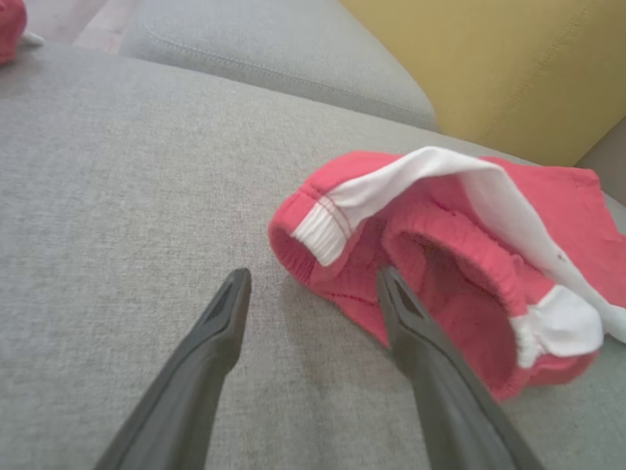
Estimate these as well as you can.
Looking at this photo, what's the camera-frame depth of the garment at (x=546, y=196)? 25.1 cm
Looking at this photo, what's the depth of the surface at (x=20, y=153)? 15.6 cm
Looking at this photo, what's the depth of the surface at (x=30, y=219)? 13.4 cm
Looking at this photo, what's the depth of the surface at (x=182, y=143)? 20.3 cm
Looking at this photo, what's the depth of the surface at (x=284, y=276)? 15.7 cm
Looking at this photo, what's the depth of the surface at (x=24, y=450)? 8.7 cm
